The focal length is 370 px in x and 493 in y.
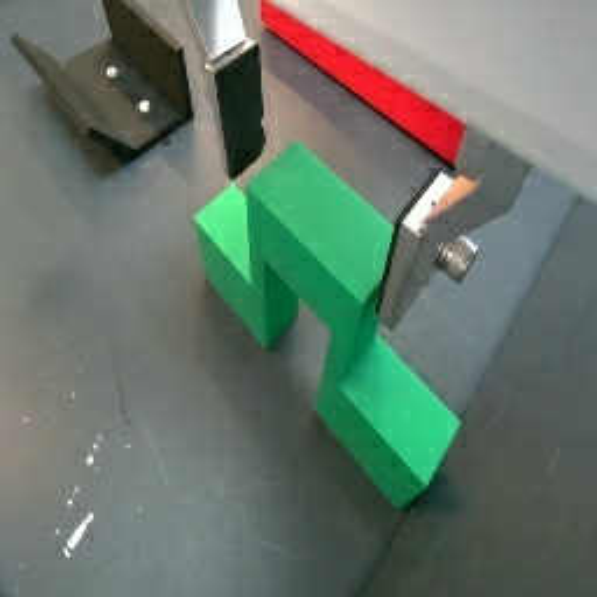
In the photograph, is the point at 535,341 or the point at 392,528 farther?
the point at 535,341

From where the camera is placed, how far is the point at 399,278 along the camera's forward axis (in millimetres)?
123

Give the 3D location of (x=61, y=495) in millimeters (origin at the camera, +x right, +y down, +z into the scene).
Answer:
(-122, 78, 190)

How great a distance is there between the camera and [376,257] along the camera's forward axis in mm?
136

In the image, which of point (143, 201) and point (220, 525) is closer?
point (220, 525)

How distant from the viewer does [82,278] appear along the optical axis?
245 mm

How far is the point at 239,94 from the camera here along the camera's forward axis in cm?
15.2

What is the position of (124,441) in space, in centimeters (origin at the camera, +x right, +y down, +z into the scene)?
(-9.4, 6.1, 20.3)

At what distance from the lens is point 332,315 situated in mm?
147

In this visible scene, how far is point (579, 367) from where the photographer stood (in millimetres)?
185

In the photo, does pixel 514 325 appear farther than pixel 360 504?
Yes

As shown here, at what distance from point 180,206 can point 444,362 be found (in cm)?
20.4

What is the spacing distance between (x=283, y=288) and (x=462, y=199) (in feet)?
0.396

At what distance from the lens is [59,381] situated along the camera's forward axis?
0.215 metres

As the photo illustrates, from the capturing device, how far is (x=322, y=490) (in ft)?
0.645

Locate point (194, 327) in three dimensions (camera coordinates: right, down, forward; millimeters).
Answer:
(-62, 14, 234)

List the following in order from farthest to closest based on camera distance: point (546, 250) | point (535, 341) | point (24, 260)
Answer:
point (546, 250)
point (24, 260)
point (535, 341)

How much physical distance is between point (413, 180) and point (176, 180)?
191mm

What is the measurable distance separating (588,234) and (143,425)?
306 mm

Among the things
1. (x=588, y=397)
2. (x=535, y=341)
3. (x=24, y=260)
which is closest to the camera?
(x=588, y=397)

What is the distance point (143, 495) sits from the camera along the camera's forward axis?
7.56 inches

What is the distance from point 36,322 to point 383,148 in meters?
0.277

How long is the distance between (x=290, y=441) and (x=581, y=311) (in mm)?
177
